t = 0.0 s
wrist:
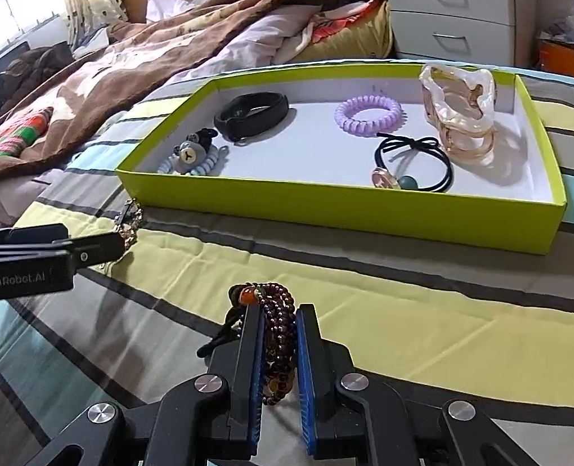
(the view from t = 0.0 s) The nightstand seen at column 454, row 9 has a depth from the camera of 700 mm.
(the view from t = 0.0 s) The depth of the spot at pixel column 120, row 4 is 2031 mm.
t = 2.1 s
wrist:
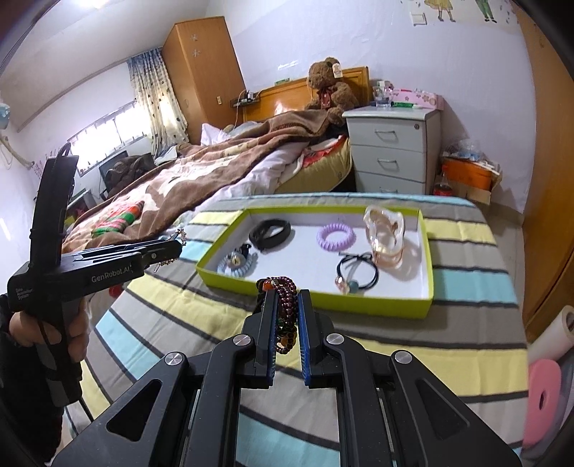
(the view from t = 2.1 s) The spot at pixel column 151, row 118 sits 2013 mm from the camera.
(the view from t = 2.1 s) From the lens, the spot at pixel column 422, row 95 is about 778 mm away.
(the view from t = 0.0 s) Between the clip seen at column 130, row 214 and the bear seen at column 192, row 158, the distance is 64 mm.
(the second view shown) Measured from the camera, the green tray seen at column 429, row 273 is 181 mm away.
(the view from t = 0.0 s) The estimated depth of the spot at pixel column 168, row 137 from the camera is 273 mm.
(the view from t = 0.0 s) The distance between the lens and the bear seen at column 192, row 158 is 235 mm.
